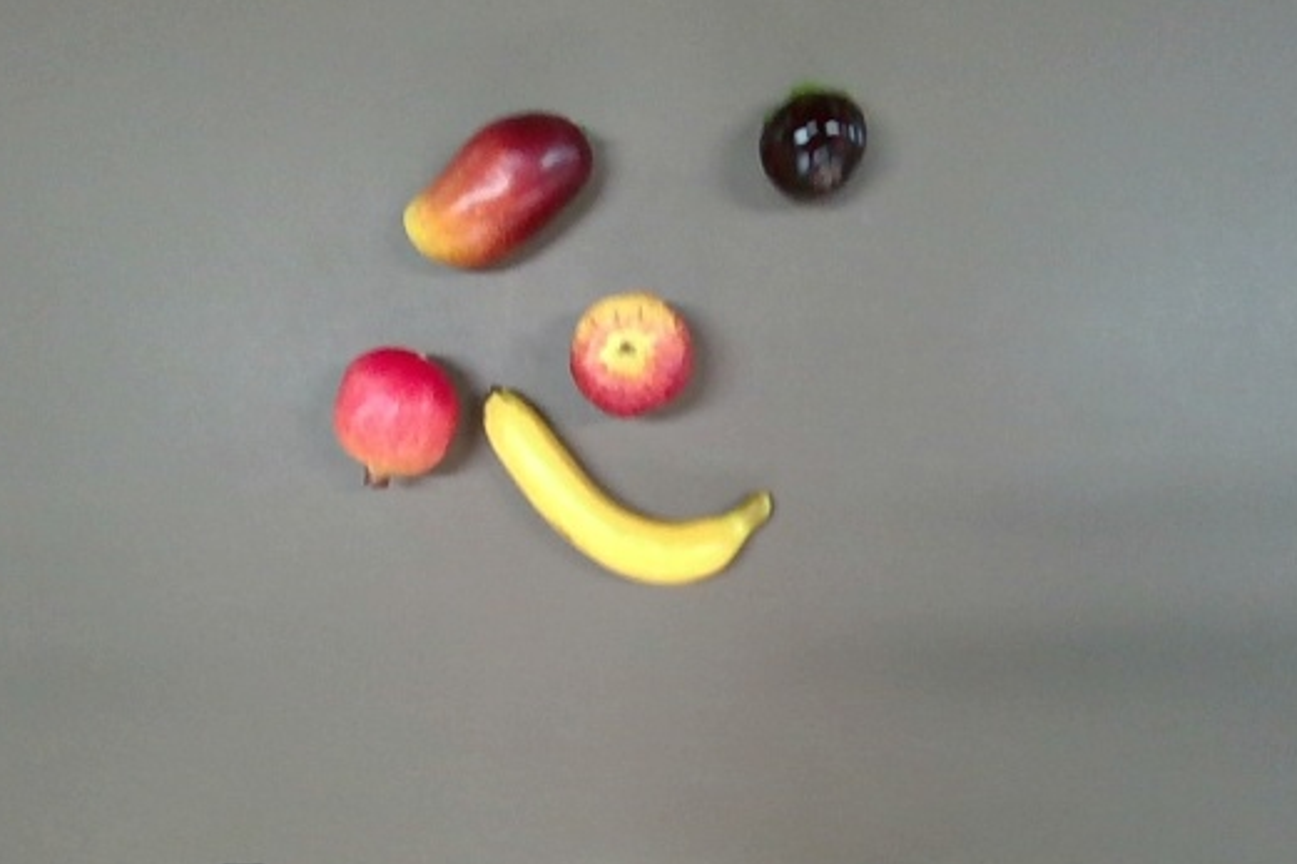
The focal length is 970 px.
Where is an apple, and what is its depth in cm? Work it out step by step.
Position in the image: (631, 344)
Edge pixels: (632, 292), (632, 417)
Apparent size = 417 − 292 = 125 px
Real size ≈ 7.1 cm
Depth = focal length × real size ÷ apparent size = 970 × 7.1 ÷ 125 = 55.1 cm
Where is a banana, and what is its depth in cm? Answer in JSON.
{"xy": [631, 544], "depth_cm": 60.2}
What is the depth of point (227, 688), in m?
0.690
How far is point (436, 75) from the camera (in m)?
0.609
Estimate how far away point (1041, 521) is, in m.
0.603
